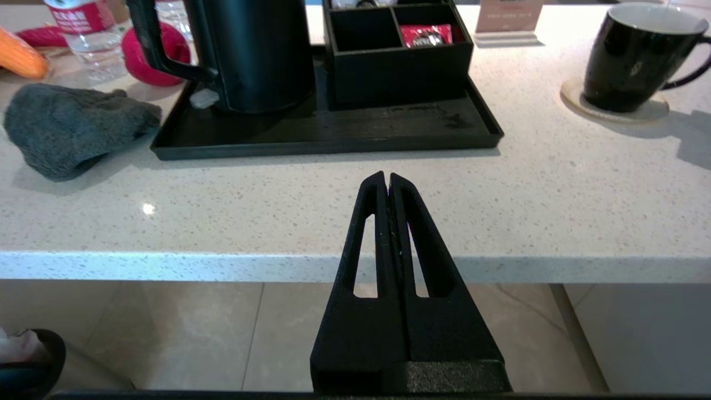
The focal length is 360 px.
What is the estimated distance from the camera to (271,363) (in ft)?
3.564

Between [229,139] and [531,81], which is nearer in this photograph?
[229,139]

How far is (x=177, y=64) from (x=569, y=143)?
1.367 ft

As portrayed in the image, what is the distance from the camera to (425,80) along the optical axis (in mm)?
433

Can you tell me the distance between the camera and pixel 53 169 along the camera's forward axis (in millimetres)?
332

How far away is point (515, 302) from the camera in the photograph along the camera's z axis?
1.178 meters

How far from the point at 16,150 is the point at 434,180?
0.441 metres

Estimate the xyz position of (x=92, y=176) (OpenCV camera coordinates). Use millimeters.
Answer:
(-261, -26, 351)

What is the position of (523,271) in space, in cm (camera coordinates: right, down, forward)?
(13.3, 5.5, 29.4)

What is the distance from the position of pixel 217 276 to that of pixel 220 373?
3.049 feet

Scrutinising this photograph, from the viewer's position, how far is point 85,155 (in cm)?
33.1

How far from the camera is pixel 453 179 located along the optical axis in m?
0.348

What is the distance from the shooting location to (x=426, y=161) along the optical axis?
367 mm

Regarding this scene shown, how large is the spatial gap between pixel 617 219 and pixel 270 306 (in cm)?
109.4

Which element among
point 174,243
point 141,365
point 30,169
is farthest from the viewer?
point 141,365

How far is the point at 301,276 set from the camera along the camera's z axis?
30.4cm

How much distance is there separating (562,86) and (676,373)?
2.327ft

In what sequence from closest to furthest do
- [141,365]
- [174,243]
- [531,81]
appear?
[174,243], [531,81], [141,365]

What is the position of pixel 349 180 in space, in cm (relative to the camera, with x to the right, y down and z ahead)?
(-0.9, -2.2, 34.5)

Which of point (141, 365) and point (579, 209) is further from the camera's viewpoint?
point (141, 365)

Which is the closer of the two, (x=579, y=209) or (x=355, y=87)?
(x=579, y=209)

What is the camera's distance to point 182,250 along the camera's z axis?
11.40 inches

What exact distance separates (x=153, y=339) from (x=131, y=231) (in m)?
1.040
